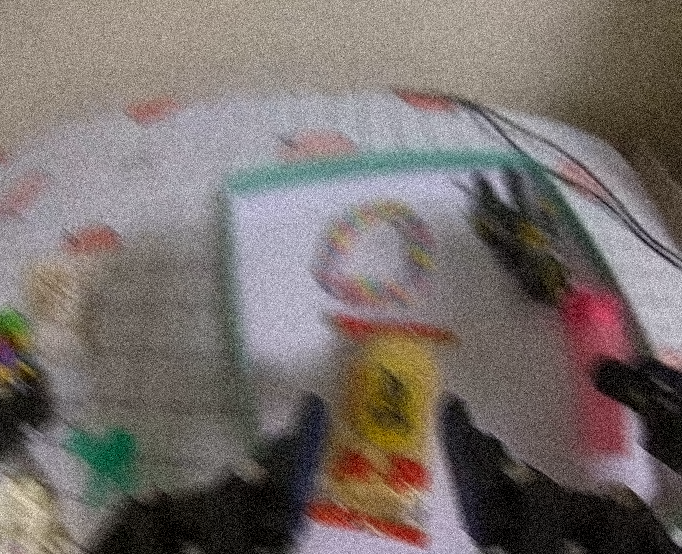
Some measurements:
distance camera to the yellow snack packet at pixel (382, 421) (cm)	14
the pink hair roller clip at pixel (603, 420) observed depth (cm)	15
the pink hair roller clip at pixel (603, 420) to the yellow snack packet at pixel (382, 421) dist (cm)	13
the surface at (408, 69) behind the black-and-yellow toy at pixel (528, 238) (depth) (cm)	17
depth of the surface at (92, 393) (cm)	16
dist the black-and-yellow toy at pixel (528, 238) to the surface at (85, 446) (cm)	29
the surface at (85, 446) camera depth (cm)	14
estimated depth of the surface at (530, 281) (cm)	20
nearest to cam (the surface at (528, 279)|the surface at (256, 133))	surface at (528, 279)
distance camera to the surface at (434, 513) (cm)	14
